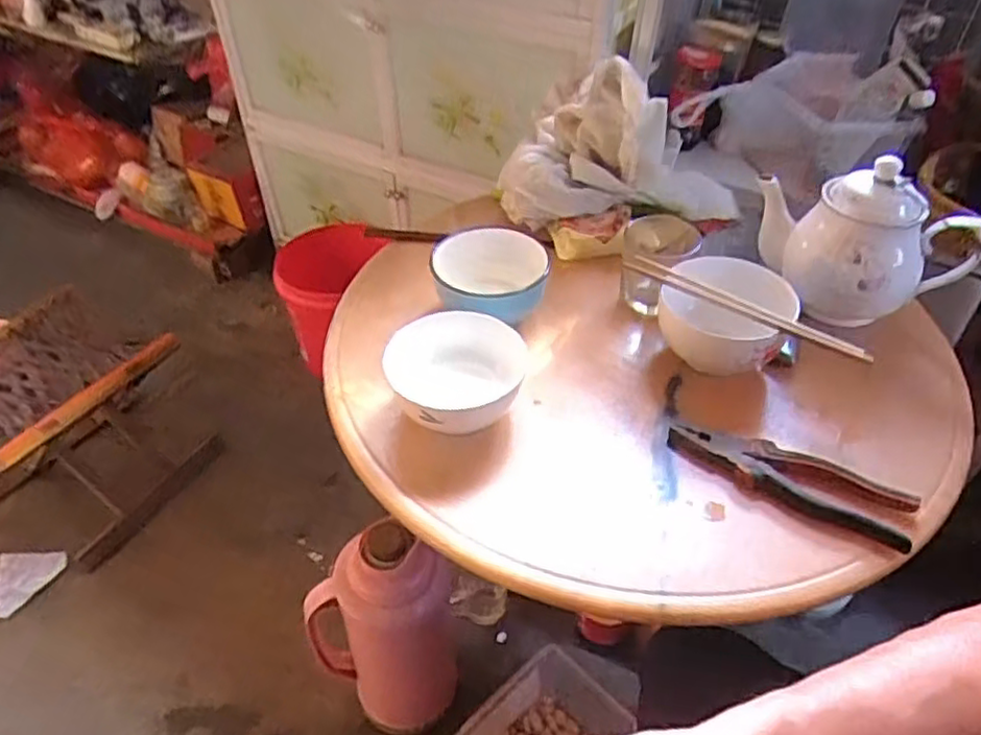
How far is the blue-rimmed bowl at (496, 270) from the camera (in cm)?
72.6
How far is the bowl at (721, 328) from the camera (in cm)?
67.2
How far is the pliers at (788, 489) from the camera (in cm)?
58.9
